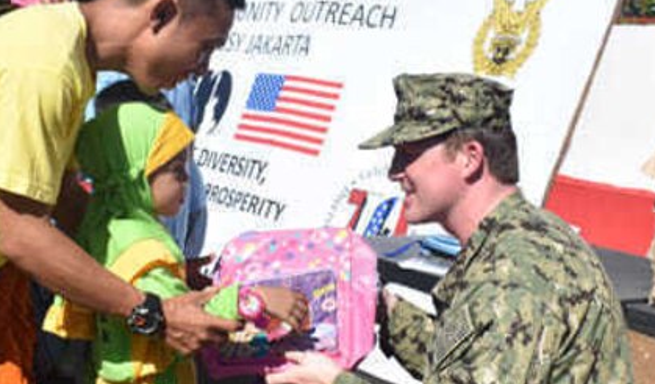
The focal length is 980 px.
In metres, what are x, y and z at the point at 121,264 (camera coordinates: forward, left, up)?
(2.24, 0.48, -0.17)

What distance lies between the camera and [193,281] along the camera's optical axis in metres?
3.01

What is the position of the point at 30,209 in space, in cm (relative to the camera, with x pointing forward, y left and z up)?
(189, 58, -3)

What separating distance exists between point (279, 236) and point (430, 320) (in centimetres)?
40

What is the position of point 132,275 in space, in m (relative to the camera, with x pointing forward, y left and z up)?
(2.23, 0.45, -0.19)

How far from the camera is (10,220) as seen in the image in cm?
189

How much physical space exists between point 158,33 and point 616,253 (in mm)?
2086

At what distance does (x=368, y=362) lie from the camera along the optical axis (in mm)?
4337

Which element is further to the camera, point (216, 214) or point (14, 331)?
point (216, 214)

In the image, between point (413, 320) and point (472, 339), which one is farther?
point (413, 320)

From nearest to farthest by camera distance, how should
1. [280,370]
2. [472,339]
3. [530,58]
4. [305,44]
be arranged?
[472,339] → [280,370] → [530,58] → [305,44]

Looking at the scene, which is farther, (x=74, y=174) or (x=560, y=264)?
(x=74, y=174)

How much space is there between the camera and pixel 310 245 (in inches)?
88.4

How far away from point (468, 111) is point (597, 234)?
4620 millimetres

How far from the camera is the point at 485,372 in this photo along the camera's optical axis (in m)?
1.62

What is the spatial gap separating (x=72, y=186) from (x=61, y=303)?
1.00 ft

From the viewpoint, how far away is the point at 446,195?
1.94 m

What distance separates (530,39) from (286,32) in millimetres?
1531

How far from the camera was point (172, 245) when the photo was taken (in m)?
2.35

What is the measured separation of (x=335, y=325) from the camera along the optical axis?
2.15m

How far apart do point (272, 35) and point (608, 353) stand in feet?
11.1

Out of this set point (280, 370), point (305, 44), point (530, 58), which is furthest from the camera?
point (305, 44)

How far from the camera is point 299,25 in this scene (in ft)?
15.4
